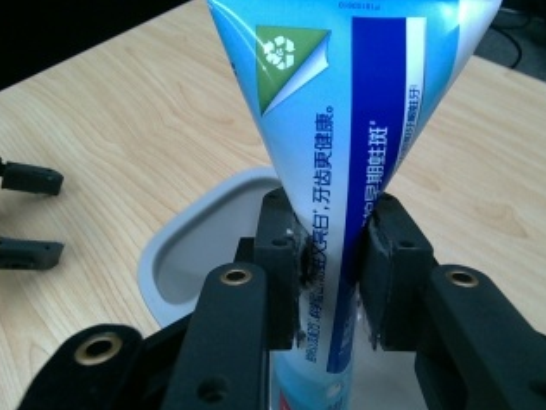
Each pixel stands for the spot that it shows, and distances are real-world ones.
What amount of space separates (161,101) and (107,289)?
0.201m

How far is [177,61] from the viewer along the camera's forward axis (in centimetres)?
42.6

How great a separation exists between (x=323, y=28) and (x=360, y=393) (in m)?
0.196

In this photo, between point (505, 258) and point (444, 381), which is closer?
point (444, 381)

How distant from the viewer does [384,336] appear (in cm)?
7.9

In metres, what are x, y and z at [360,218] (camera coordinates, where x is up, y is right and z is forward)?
(-0.003, 0.020, 0.084)

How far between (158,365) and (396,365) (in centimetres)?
18.0

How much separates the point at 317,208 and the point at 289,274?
0.016 m

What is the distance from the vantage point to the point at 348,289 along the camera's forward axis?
9.1cm

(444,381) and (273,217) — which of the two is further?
(273,217)

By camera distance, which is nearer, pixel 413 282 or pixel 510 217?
pixel 413 282

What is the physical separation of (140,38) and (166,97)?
5.26 inches

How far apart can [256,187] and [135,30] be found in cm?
42.0

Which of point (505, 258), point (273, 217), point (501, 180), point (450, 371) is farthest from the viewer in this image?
point (501, 180)

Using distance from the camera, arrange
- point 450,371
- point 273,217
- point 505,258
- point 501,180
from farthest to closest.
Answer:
1. point 501,180
2. point 505,258
3. point 273,217
4. point 450,371

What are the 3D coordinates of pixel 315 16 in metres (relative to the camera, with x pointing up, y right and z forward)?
(0.035, 0.008, 0.069)

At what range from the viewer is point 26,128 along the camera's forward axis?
38.5 centimetres

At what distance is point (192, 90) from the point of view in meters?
0.391

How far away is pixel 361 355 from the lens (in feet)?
0.704

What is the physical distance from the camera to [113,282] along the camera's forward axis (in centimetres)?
27.2

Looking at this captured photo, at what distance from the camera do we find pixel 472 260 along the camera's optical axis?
243 millimetres

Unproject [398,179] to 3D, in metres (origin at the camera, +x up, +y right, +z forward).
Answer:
(0.020, 0.099, 0.291)

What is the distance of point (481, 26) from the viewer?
69 millimetres
